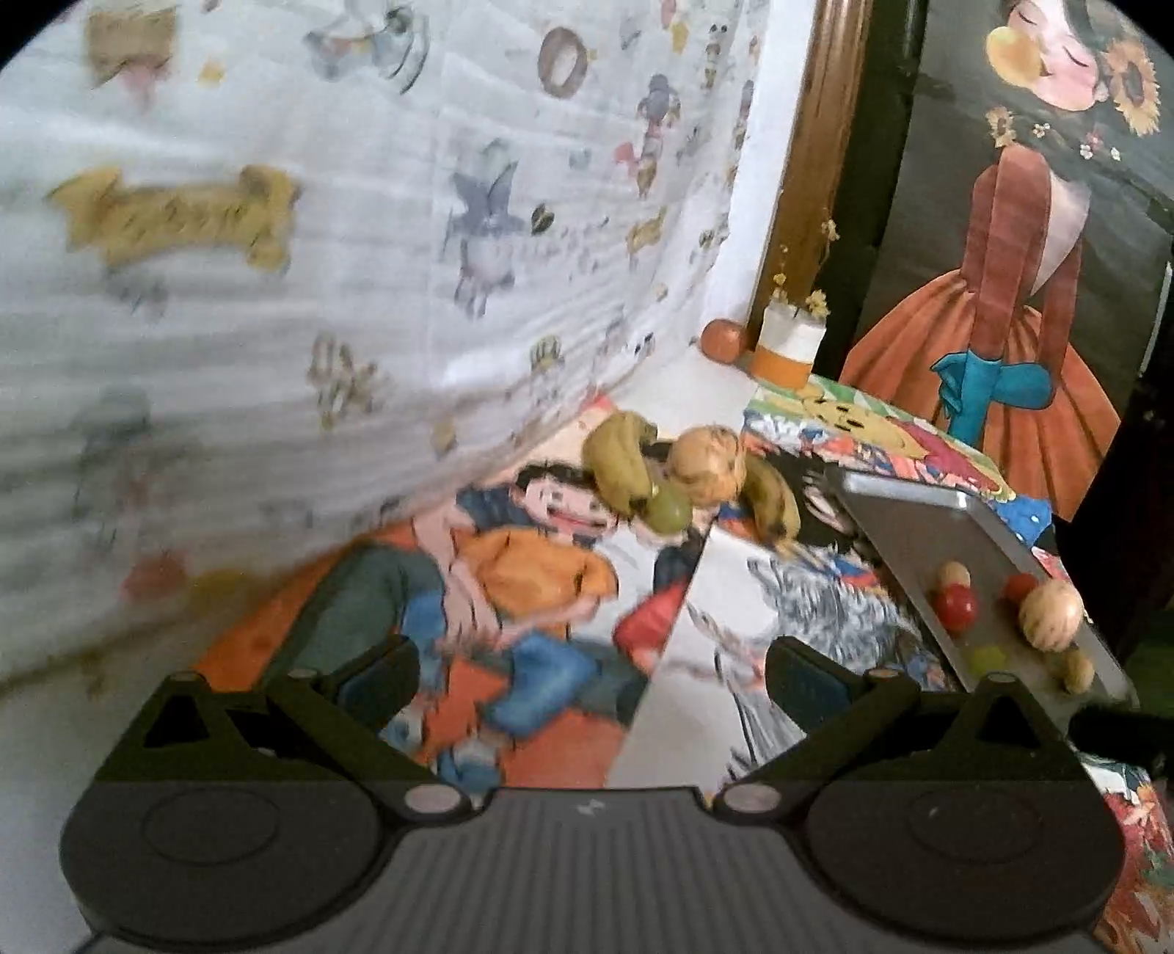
Input: How broad is the green fruit at (x=666, y=514) in inches? Roughly is fine. Just the number.
Output: 1
Input: Check which of the tomato at (x=955, y=604) and the fruit-laden tray is farther from the camera.
Output: fruit-laden tray
